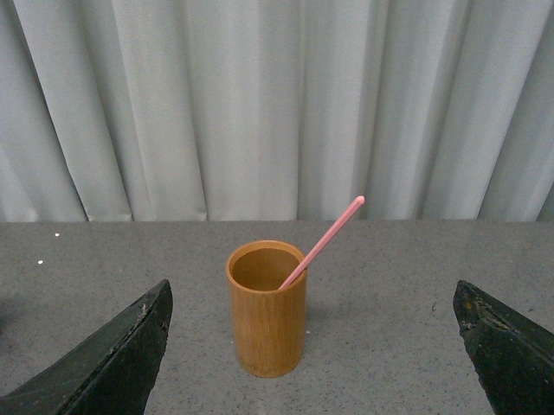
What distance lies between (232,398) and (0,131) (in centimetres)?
55.8

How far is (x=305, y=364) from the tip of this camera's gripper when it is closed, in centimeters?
33.1

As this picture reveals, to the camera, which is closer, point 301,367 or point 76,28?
point 301,367

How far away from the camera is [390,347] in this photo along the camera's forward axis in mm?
413

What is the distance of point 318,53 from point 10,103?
488 millimetres

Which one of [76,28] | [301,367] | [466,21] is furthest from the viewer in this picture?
[466,21]

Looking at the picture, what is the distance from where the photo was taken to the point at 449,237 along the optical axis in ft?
2.008

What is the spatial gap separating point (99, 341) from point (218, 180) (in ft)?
1.887

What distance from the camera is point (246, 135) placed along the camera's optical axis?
1.888 feet

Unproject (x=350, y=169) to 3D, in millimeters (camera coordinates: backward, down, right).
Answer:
(-614, -76, 130)

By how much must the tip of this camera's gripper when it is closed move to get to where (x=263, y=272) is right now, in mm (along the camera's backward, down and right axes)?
(-292, 47, -23)

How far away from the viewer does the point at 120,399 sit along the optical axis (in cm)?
7.4

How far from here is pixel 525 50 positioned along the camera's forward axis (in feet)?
1.689

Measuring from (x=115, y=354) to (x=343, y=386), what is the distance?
0.355m

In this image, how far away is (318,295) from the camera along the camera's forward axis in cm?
48.8

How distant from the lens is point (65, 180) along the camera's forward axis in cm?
60.8

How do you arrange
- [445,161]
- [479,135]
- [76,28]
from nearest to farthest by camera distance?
[76,28], [479,135], [445,161]

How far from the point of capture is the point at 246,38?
496mm

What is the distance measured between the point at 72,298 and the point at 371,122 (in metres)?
0.553

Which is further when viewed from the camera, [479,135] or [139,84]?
[479,135]

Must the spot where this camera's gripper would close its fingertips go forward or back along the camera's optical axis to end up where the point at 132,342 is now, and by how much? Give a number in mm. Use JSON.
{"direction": "back", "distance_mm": 24}

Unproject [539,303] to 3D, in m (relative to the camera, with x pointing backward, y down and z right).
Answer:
(-0.476, 0.128, 0.366)

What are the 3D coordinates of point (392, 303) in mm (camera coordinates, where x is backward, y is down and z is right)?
(-474, 126, 159)

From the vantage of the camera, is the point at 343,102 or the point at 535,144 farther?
the point at 535,144

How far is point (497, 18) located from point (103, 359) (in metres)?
0.663

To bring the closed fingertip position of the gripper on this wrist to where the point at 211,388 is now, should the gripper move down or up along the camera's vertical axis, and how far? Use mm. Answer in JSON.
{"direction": "down", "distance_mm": 168}

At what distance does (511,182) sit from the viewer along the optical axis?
66.4 cm
